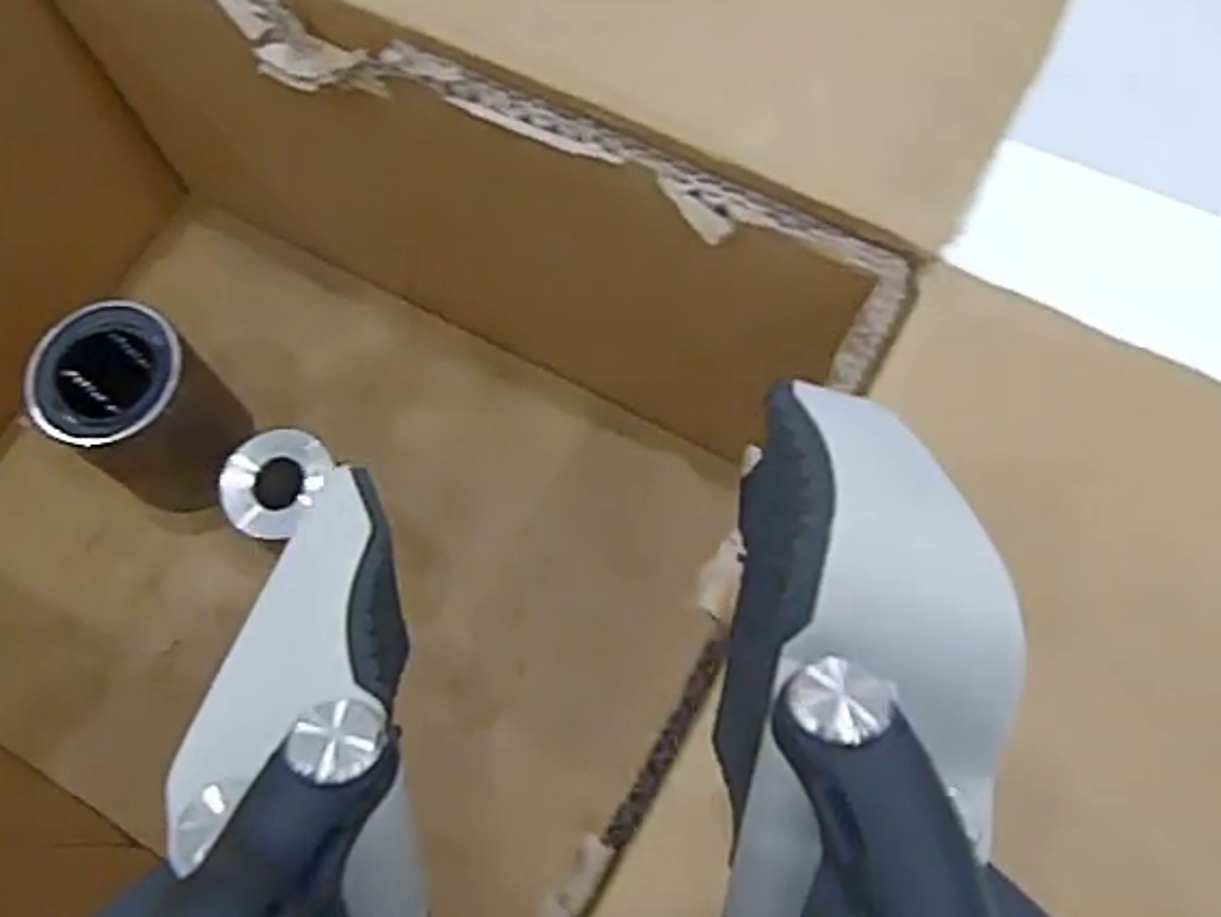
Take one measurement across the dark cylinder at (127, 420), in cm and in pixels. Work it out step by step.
Actual size: about 4.7 cm
Endpoints: (97, 467), (180, 341)
Size in the image = sqrt((180 - 97)^2 + (467 - 341)^2) = 151 px
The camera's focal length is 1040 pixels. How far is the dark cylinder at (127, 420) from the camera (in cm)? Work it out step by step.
Depth = focal length * actual size / size in the image = 1040 * 4.7 / 151 = 32.4 cm
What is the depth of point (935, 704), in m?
0.084
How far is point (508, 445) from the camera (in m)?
0.379
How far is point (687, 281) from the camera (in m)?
0.275
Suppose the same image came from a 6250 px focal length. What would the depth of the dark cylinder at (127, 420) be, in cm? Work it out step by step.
Depth = focal length * actual size / size in the image = 6250 * 4.7 / 151 = 194.5 cm
